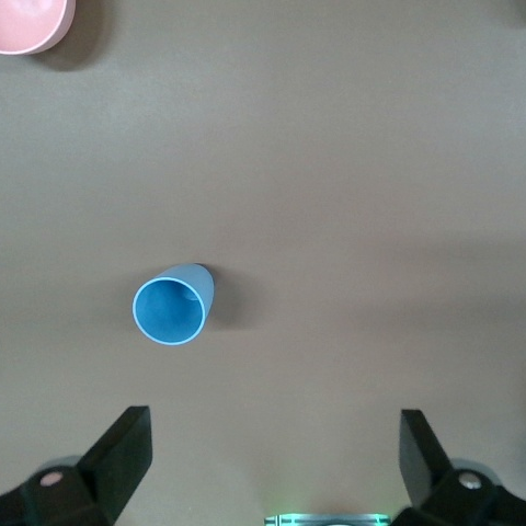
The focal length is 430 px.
Tell me whether the greyer blue cup at (171,304) is left or right of the end effector. Tell me briefly.
Left, that's it.
How far is the greyer blue cup at (171,304) in front of your fingers, counting only the direction they point? Give it in mm. Tell me briefly.
Roughly 372 millimetres.
